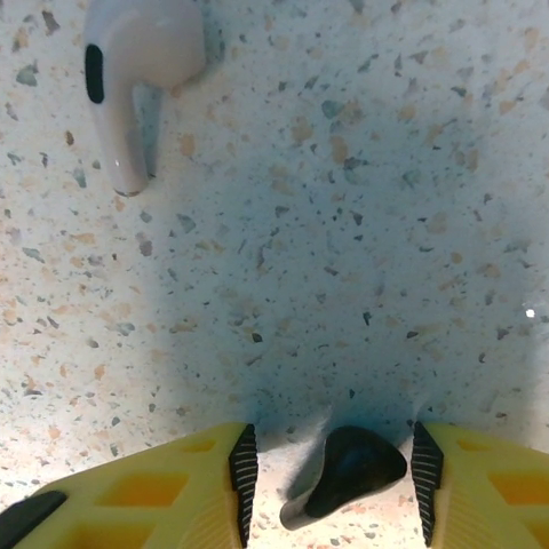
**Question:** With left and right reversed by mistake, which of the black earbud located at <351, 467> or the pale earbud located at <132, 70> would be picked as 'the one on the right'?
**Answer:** the pale earbud

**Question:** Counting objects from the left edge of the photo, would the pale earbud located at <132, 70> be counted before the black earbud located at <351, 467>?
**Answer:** yes

